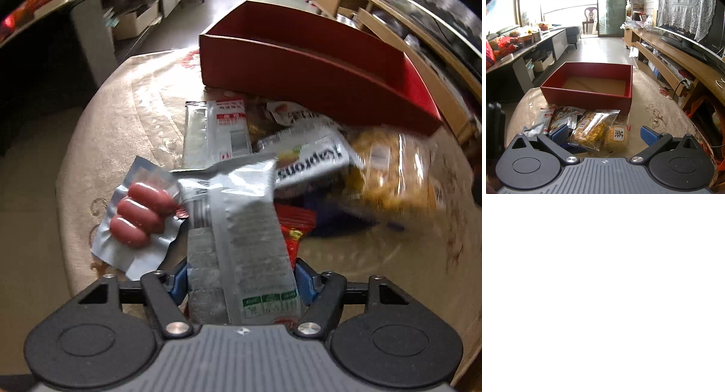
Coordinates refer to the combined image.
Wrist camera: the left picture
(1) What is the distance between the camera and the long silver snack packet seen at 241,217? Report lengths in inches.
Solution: Roughly 5.0 in from the viewpoint.
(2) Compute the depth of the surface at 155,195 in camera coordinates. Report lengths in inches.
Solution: About 6.3 in from the camera.
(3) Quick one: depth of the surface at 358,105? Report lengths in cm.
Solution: Somewhere near 19.1 cm.
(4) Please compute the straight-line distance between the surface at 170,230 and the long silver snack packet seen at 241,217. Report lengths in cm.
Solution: Approximately 6.2 cm.
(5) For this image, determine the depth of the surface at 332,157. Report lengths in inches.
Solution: Close to 5.8 in.
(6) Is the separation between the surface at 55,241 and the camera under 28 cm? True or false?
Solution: true
